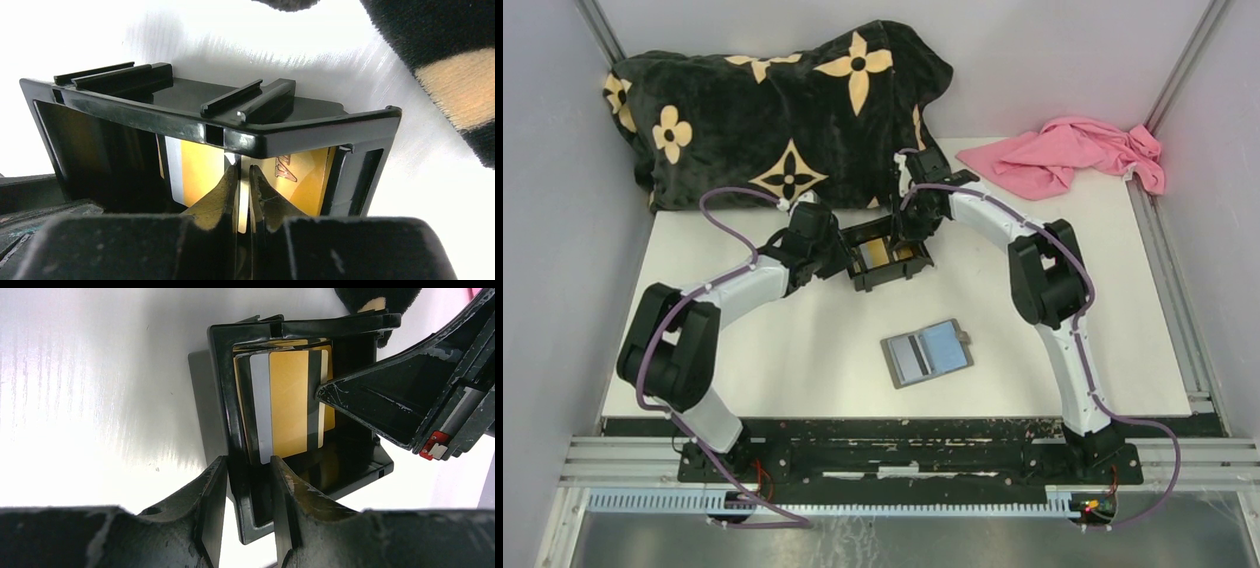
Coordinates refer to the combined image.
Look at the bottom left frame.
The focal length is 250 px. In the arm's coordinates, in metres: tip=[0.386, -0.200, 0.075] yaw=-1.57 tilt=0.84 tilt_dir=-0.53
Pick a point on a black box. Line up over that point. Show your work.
Black box: pixel (219, 393)
Spot straight below the gripper: (209, 439)
Gap right in the picture ≈ -0.022 m (measured in the arm's xy plane; from this camera angle, the point appears right of the landing spot)
Gap up in the picture ≈ 0.040 m
Picture right, in the arm's axes = (cos(yaw), sin(yaw)) = (cos(-1.57), sin(-1.57)) = (0.001, -1.000)
Picture up, in the arm's axes = (-sin(yaw), cos(yaw)) = (1.000, 0.001)
Move = gap right × picture right + gap up × picture up = -0.022 × (0.001, -1.000) + 0.040 × (1.000, 0.001) = (0.040, 0.022) m
Target = tip + move = (0.386, -0.200) + (0.040, 0.022) = (0.426, -0.178) m
Distance to move = √(0.040² + 0.022²) = 0.046 m
Lined up already (within 0.02 m)? 0.046 ≥ 0.02, so no
